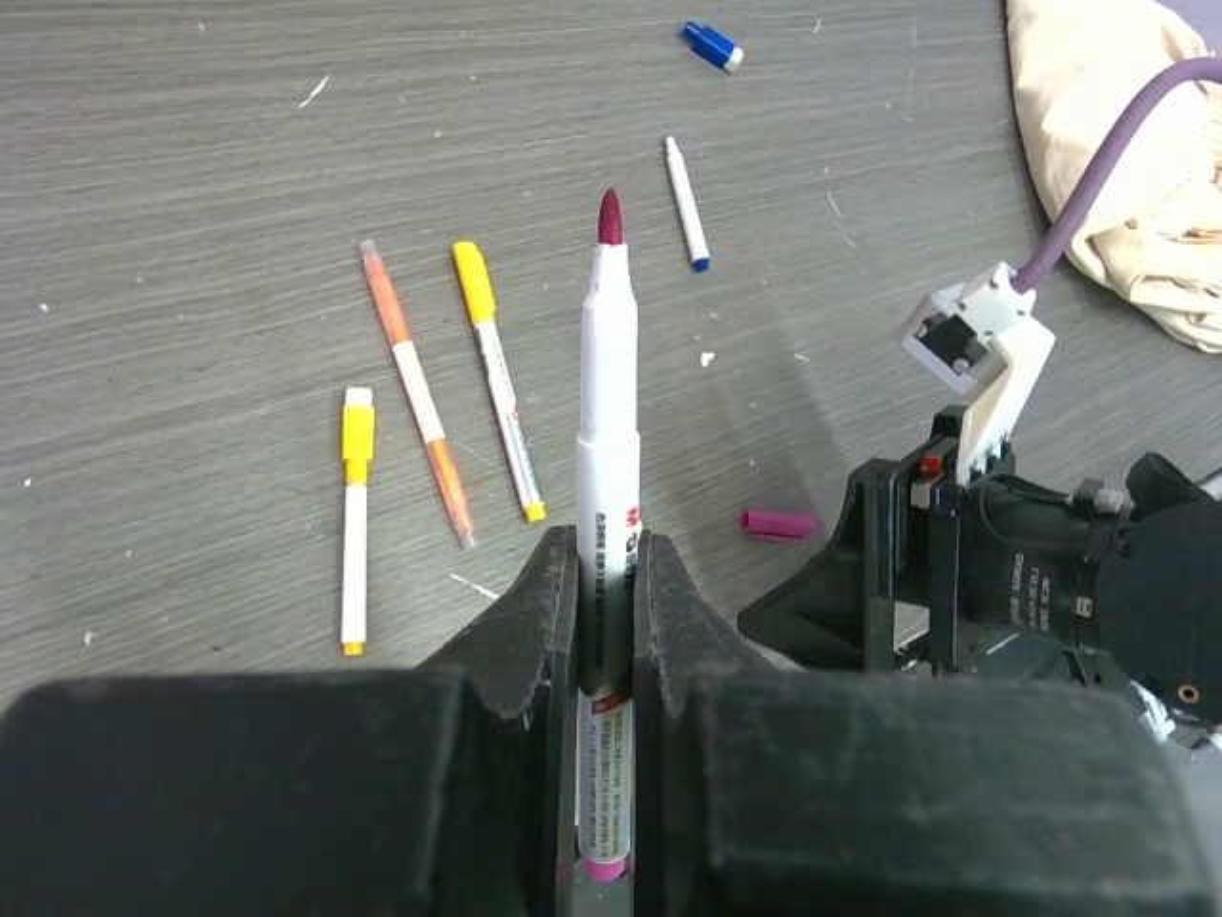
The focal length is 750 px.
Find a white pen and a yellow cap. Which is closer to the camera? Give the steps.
White pen: at (608, 440), depth: about 11.3 cm
Yellow cap: at (472, 272), depth: about 36.4 cm
Compare the depths: 11.3 < 36.4
Closer to the camera: white pen
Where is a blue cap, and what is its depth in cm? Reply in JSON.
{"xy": [707, 39], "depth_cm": 45.4}
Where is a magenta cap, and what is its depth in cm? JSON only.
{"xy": [760, 524], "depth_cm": 40.0}
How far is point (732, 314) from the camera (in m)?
0.43
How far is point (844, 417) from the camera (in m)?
0.45
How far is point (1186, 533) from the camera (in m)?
0.19
